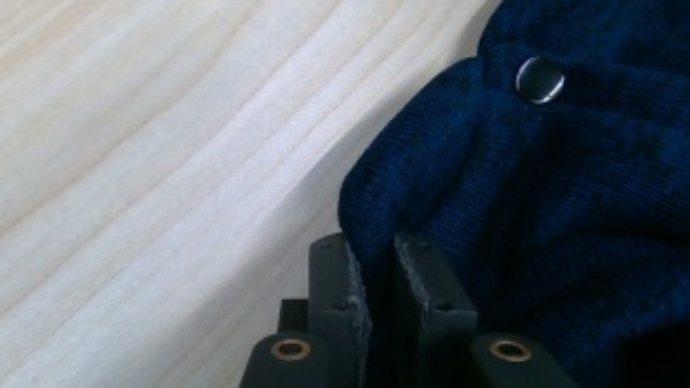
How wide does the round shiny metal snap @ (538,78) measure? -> 1.3 cm
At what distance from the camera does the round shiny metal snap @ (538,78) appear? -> 12.3 cm
